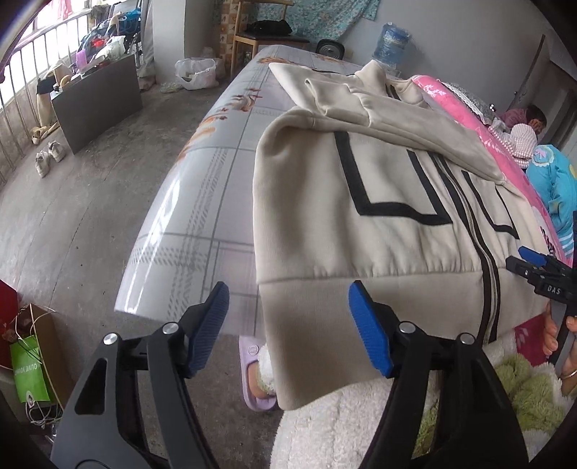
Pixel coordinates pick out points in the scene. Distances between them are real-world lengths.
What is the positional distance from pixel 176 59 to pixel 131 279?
1.772 meters

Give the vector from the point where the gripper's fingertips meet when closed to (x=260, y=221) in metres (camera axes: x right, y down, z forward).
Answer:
(-0.019, -0.040, 0.016)

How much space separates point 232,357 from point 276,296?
49.1 centimetres

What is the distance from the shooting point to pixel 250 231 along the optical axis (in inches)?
6.03

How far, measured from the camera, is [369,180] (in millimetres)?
197

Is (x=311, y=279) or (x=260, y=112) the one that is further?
(x=260, y=112)

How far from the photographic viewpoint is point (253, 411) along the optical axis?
42.3 centimetres

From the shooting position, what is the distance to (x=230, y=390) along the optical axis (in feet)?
1.464

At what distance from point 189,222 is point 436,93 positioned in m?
0.934

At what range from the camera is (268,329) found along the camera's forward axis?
119 mm

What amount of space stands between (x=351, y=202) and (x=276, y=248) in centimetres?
7.9

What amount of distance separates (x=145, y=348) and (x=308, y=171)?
0.560 ft

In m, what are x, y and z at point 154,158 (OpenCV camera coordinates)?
(-0.605, -0.321, 0.819)

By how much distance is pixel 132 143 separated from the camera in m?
0.849

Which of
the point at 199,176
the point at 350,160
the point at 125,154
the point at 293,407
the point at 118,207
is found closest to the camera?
the point at 293,407

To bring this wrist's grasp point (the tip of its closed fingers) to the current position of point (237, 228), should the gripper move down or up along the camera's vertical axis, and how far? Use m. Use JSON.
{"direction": "up", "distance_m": 0.036}

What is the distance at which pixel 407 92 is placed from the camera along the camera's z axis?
15.76 inches

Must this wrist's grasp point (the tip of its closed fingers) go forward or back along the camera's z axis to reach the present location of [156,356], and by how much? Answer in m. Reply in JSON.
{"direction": "back", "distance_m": 0.076}

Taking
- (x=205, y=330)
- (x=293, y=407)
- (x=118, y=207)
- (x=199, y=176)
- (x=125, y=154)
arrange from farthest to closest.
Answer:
(x=125, y=154) → (x=118, y=207) → (x=199, y=176) → (x=293, y=407) → (x=205, y=330)

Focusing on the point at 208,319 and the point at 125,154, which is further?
the point at 125,154

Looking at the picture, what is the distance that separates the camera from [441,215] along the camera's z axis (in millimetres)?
194

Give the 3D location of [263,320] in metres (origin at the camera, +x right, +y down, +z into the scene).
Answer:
(-0.016, 0.054, 0.125)

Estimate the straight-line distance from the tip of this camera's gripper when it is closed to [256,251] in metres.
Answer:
0.031

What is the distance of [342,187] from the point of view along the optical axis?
0.188 metres

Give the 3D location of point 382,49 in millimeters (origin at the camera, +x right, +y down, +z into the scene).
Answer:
(785, -1538, 1295)

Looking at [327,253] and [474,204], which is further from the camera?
[474,204]

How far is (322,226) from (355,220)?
30 millimetres
